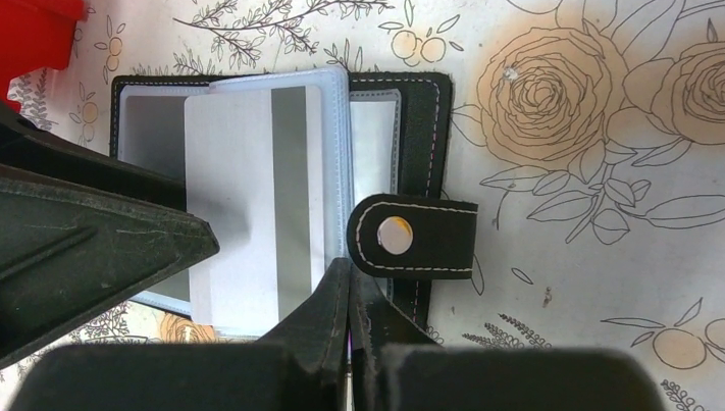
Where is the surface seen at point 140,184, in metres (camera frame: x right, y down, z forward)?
(-0.083, -0.008, 0.163)

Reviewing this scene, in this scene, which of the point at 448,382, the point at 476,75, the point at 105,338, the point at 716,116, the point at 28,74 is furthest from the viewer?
the point at 28,74

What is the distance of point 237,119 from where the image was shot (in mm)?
158

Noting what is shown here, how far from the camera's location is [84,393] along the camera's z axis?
0.101 feet

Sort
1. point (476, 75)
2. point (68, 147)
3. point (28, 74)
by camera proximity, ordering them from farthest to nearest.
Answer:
point (28, 74)
point (68, 147)
point (476, 75)

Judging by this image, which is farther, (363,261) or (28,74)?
(28,74)

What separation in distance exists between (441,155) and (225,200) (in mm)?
79

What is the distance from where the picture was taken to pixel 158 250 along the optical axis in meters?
0.14

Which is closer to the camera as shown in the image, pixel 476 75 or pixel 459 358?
pixel 459 358

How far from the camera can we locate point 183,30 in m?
0.19

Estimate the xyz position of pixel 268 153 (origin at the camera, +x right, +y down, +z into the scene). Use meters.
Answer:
(-0.033, -0.018, 0.154)

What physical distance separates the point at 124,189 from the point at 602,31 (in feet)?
0.54

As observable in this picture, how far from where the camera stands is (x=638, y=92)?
12.0 centimetres

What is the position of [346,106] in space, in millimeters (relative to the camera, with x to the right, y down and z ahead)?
(-6, -33, 149)

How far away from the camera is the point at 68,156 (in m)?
0.16

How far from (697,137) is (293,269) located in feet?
0.41

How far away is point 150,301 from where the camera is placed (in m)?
0.20

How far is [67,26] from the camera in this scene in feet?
0.72

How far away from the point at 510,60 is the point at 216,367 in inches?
5.07

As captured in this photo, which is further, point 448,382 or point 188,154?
point 188,154

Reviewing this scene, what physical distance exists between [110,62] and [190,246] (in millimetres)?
131

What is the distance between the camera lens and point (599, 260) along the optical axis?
125 mm
